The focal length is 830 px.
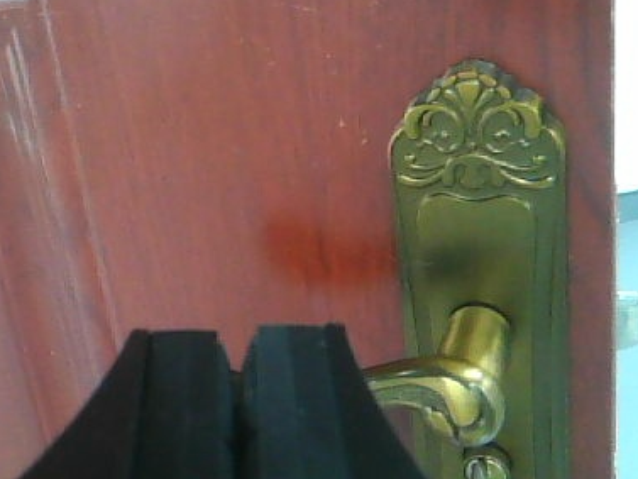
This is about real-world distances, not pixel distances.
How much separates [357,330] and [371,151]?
8.9cm

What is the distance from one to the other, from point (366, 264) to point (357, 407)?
0.823 ft

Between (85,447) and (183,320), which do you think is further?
(183,320)

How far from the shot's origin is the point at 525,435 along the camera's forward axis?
0.362 metres

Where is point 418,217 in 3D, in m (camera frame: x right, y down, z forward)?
(0.038, -0.009, 0.327)

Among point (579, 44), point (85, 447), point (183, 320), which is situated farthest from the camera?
point (183, 320)

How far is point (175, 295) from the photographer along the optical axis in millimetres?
389

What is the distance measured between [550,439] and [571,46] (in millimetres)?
163

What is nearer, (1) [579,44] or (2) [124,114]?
(1) [579,44]

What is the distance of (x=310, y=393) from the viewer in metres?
0.101

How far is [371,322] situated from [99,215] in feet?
0.429

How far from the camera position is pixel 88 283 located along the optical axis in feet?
1.312

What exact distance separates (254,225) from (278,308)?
0.043m

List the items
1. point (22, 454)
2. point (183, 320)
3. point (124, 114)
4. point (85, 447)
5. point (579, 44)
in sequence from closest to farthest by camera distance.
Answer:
point (85, 447), point (579, 44), point (124, 114), point (183, 320), point (22, 454)

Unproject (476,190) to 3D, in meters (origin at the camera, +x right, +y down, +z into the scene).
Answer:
(0.057, -0.018, 0.313)

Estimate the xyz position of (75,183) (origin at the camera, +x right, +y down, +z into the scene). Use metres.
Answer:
(-0.109, -0.025, 0.368)

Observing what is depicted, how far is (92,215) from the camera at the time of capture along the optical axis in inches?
14.83

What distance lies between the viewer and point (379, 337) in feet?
1.210

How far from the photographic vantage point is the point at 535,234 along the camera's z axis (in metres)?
0.315

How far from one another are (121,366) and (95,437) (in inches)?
0.62

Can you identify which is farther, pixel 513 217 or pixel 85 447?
pixel 513 217

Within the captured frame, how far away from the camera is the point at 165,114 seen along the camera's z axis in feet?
1.108

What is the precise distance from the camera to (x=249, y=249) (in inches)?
14.36
